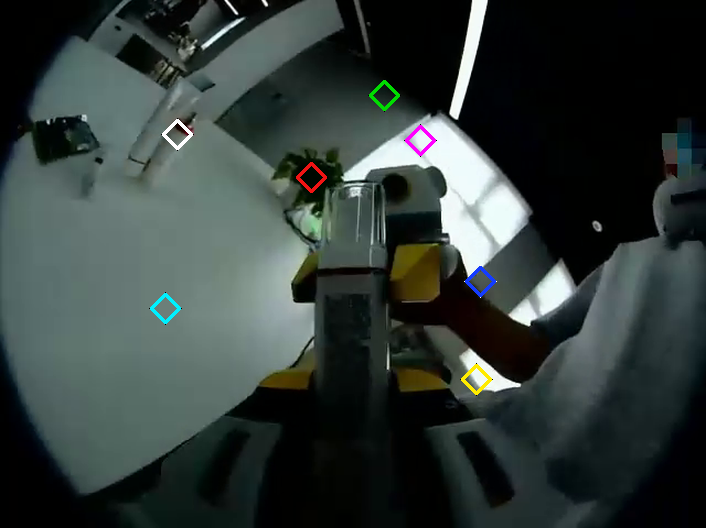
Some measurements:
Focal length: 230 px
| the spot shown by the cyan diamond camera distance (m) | 0.21 |
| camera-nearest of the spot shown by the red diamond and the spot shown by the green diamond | spot shown by the red diamond |
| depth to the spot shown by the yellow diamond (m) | 2.17 |
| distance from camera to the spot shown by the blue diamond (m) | 2.25 |
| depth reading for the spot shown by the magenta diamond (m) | 2.39 |
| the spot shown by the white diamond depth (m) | 0.25 |
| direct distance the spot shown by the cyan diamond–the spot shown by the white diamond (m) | 0.28 |
